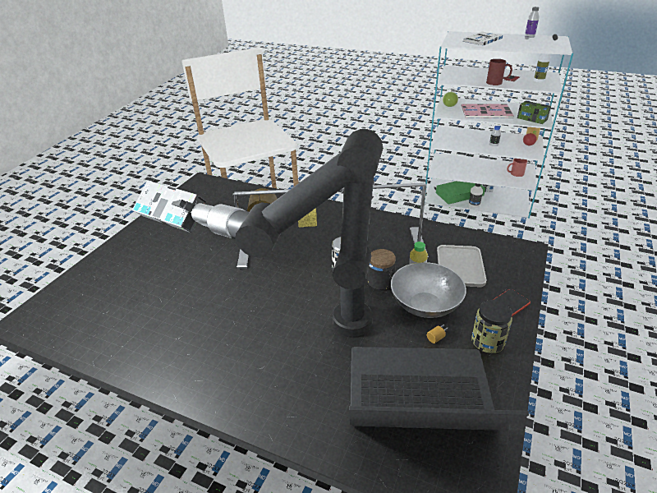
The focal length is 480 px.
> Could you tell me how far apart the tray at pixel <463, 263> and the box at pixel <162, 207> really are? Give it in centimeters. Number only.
86.7
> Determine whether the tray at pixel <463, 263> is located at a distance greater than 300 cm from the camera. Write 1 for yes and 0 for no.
0
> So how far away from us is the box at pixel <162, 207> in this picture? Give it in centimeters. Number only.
116.5
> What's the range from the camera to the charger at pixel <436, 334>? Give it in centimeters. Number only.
117.6
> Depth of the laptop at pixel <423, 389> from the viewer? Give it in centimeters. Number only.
106.9
